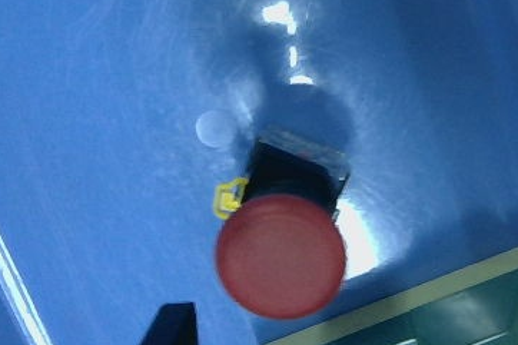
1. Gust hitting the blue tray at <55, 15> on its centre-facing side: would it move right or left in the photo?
Left
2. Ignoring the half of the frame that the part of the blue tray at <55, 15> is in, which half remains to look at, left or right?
Right
